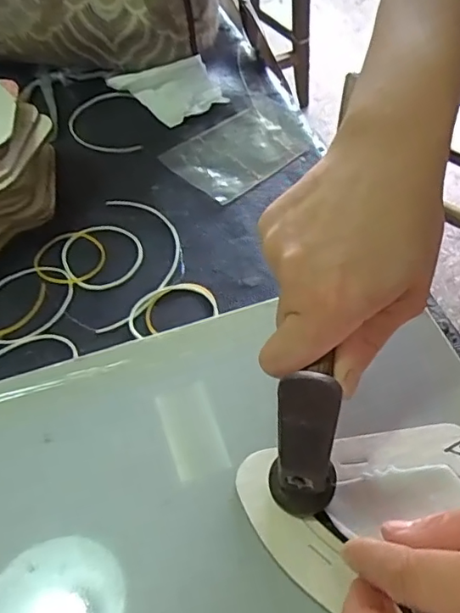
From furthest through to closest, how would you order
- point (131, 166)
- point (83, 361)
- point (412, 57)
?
point (131, 166) > point (83, 361) > point (412, 57)

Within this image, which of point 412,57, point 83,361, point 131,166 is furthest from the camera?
point 131,166

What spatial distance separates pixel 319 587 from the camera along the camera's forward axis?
0.215 meters

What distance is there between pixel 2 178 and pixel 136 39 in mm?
174

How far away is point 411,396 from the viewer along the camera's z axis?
264mm

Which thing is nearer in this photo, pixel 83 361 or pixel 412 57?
pixel 412 57

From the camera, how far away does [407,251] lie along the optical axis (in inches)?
8.36

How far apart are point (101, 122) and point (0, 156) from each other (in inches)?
5.16

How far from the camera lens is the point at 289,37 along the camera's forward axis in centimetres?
161.6

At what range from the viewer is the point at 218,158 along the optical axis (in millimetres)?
429

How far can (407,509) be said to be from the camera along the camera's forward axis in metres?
0.227

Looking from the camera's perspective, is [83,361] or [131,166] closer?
[83,361]

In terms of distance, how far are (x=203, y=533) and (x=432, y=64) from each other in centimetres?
23.6

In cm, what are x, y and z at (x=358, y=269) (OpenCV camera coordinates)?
(5.3, -1.5, 21.1)

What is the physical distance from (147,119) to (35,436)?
281mm

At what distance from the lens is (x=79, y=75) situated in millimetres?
498

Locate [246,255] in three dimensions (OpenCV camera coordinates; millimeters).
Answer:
(15, -33, 367)

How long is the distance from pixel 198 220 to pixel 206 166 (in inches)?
2.23

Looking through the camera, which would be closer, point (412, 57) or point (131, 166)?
point (412, 57)

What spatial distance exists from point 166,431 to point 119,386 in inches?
1.44

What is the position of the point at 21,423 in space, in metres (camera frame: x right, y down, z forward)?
(-0.099, 0.059, 0.284)

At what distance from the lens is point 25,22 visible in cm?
45.7

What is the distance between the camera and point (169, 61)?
0.464 m
